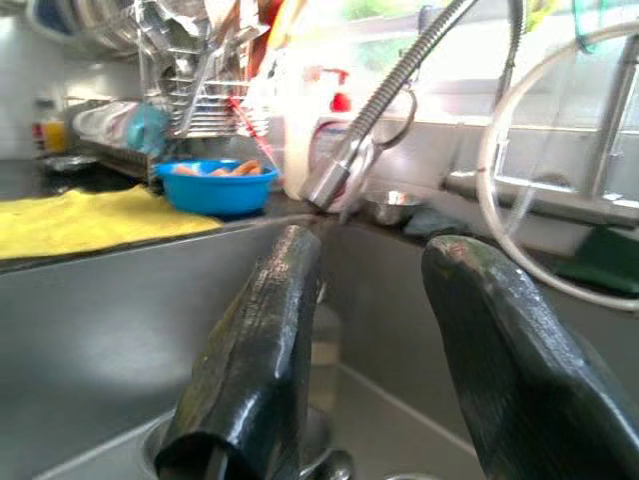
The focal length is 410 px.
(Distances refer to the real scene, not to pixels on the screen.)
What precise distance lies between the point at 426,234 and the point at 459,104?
168 millimetres

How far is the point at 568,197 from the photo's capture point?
1.318ft

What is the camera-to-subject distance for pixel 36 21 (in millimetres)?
846

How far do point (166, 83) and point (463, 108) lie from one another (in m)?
0.430

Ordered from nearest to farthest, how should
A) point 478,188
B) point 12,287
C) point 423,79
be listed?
point 12,287 → point 478,188 → point 423,79

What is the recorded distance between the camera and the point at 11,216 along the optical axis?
45.5 cm

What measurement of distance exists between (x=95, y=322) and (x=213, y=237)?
15.4 centimetres

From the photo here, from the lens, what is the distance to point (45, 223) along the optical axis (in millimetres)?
446

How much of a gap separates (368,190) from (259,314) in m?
0.516

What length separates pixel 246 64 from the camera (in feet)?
2.204

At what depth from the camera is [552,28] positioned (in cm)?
42.9

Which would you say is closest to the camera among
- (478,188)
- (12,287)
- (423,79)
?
(12,287)

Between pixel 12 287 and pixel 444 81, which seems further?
pixel 444 81

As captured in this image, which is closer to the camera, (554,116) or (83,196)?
(554,116)

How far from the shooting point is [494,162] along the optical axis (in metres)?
0.442

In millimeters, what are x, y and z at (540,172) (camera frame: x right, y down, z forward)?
(227, -65, 417)

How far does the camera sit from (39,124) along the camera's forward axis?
90.2 cm

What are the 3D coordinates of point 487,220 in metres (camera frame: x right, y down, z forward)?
(0.182, -0.016, 0.441)

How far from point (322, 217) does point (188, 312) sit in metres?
0.218

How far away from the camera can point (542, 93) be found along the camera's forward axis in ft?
1.362

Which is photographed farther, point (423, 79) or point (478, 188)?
point (423, 79)

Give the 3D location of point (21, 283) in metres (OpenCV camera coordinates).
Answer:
(-0.270, 0.043, 0.365)

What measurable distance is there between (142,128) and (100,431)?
1.389ft
